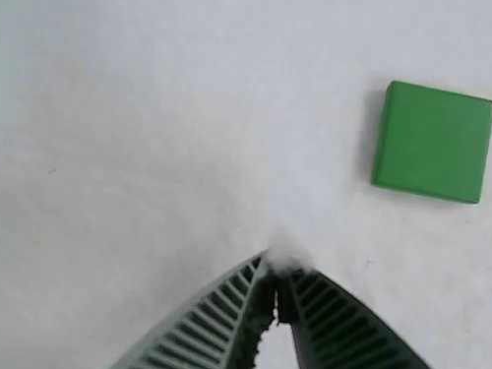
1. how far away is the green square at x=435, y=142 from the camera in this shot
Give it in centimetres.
14.4
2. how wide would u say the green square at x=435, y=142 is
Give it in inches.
1.4
